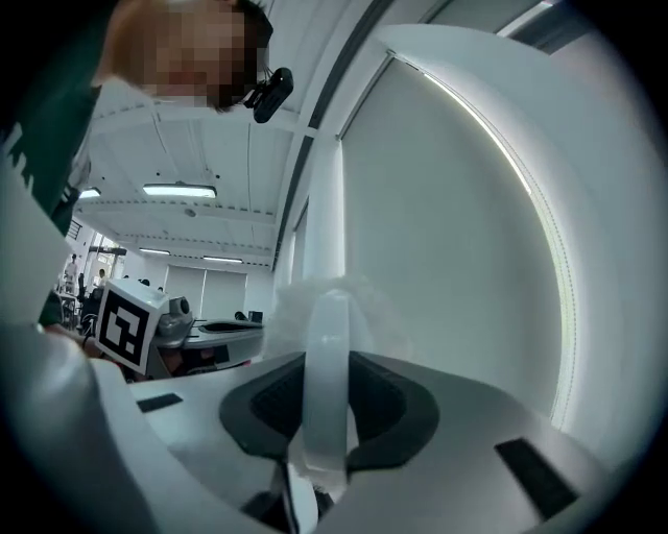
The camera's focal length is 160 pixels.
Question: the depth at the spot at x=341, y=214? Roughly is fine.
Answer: The spot at x=341, y=214 has a depth from the camera of 892 mm.

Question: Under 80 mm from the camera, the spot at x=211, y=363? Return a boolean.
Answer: false

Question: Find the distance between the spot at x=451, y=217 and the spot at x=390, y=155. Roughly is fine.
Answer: The spot at x=451, y=217 and the spot at x=390, y=155 are 399 mm apart.

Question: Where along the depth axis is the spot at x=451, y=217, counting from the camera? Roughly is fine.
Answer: The z-distance from the camera to the spot at x=451, y=217 is 306 mm.

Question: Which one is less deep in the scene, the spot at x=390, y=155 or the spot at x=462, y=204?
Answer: Of the spot at x=390, y=155 and the spot at x=462, y=204, nearest the camera position is the spot at x=462, y=204.

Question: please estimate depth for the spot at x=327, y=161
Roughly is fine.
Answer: Seen from the camera, the spot at x=327, y=161 lies at a depth of 988 mm.

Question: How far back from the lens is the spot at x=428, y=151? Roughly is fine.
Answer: From the lens, the spot at x=428, y=151 is about 359 mm away.

